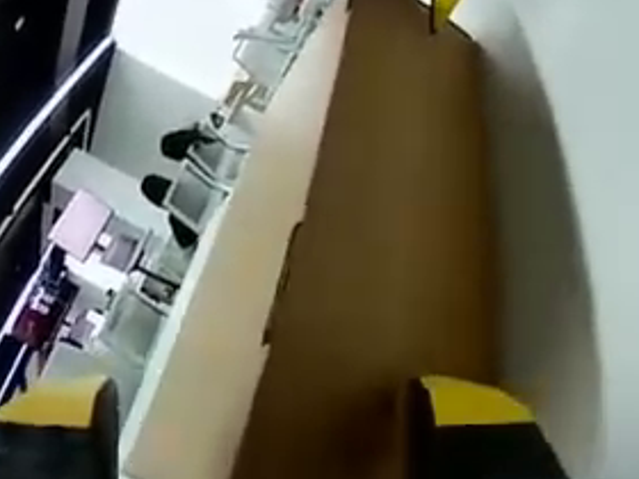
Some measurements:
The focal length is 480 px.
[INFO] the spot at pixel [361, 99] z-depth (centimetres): 19.0
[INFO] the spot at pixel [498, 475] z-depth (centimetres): 7.9
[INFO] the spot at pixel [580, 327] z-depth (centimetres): 14.5
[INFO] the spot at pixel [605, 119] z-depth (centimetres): 16.9
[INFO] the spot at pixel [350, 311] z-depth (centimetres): 14.2
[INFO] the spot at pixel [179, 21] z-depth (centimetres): 499.0
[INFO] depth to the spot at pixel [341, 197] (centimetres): 16.0
